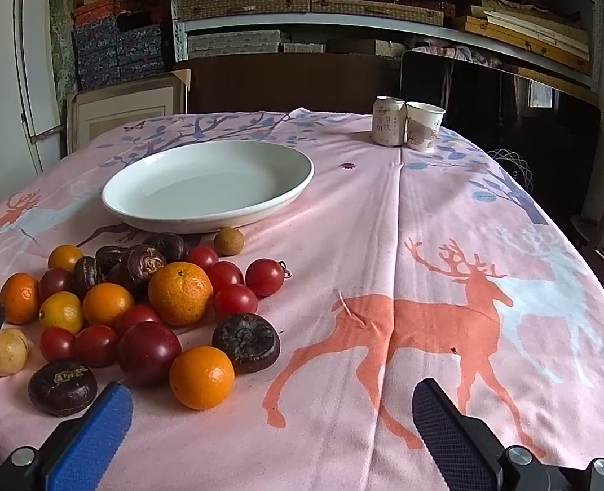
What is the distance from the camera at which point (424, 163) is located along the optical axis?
545 mm

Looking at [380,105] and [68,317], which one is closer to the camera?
[68,317]

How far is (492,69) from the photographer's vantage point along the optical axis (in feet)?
3.56

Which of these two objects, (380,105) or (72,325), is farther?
(380,105)

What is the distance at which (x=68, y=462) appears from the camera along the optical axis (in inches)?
2.22

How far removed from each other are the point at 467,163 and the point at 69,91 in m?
1.79

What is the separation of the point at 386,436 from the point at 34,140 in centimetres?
176.4

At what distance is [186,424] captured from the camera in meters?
0.16

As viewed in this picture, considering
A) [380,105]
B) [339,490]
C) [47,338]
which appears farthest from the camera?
[380,105]

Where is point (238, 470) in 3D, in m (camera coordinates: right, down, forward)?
(-0.030, 0.108, 0.141)

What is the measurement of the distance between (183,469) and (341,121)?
754 mm

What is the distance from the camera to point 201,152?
1.631 ft

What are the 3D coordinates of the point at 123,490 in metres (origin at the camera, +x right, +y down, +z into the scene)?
(-0.085, 0.117, 0.120)

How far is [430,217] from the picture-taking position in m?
0.38

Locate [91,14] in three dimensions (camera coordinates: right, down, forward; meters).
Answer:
(-0.996, -1.203, 1.214)

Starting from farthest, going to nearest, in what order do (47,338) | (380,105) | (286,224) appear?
(380,105)
(286,224)
(47,338)

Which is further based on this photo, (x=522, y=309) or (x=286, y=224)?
(x=286, y=224)

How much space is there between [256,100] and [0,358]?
4.487 ft

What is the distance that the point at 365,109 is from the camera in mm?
1313

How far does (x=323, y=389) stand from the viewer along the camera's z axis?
192 millimetres

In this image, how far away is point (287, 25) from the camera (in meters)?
1.28

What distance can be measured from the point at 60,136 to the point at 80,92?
0.817 feet

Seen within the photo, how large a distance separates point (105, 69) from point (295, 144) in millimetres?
1401
